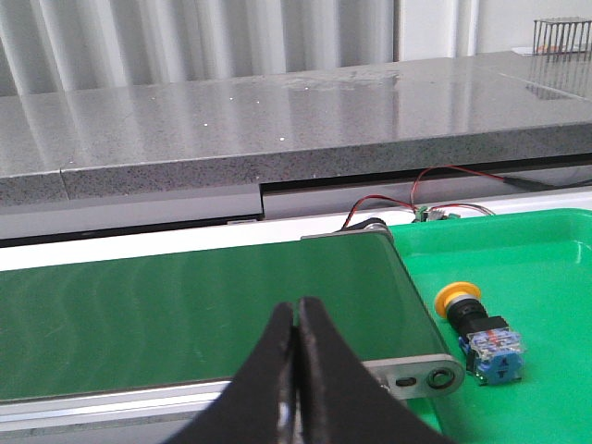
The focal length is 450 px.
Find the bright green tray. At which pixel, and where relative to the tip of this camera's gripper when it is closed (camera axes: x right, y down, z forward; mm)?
(546, 269), offset (227, 21, 304)

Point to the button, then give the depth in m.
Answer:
(479, 328), 0.321 m

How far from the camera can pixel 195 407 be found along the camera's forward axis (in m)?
0.26

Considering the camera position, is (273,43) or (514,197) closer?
(514,197)

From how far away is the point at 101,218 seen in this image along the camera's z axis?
57.5 cm

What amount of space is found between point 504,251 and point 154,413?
1.166ft

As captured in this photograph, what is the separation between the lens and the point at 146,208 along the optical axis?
0.57m

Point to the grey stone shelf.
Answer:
(277, 120)

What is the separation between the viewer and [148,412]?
256mm

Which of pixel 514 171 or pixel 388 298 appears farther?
pixel 514 171

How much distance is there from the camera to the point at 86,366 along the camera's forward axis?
10.72 inches

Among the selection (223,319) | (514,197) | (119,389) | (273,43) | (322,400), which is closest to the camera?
(322,400)

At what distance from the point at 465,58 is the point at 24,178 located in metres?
0.88

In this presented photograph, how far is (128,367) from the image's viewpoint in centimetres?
26.9

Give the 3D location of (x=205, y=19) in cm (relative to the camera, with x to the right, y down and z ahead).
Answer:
(-19.7, -40.4, 95.8)

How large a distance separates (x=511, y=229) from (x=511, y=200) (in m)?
0.12

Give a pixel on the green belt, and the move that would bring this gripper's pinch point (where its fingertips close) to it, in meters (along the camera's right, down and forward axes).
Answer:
(185, 314), offset (-0.078, 0.038, 0.193)

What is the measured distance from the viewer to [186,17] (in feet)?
3.19

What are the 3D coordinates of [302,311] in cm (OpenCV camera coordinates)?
(0.1, 2.3, 10.5)

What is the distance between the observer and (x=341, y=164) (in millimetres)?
534

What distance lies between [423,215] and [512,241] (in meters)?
0.10
